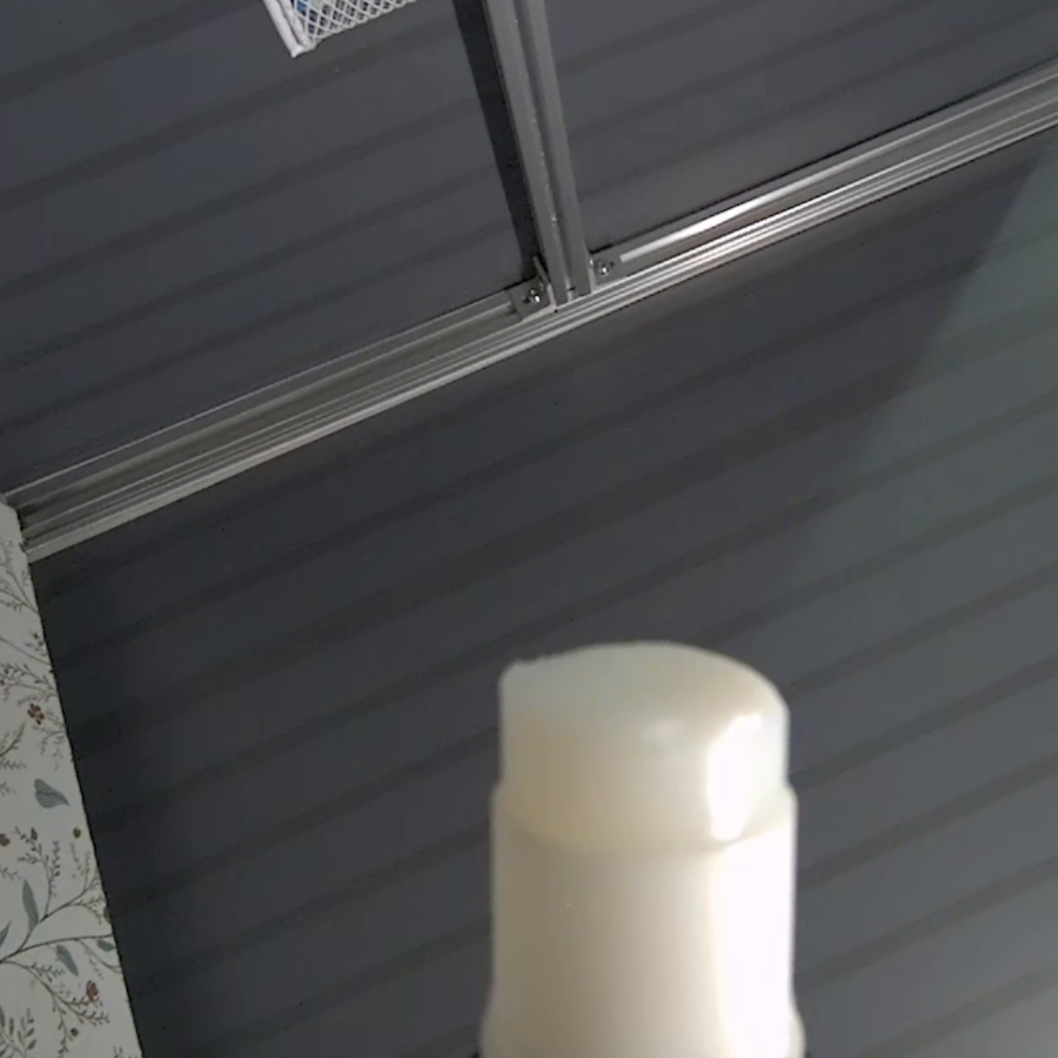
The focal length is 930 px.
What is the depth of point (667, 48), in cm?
57.7
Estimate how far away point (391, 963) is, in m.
0.642
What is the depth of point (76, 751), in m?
0.697
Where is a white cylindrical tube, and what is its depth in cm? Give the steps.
Pixel: (638, 1043)
Edges: (485, 1020), (796, 1020)
Size in the image = 796 - 485 = 311 px
Physical size ≈ 2.3 cm
Depth = focal length * physical size / size in the image = 930 * 2.3 / 311 = 6.9 cm
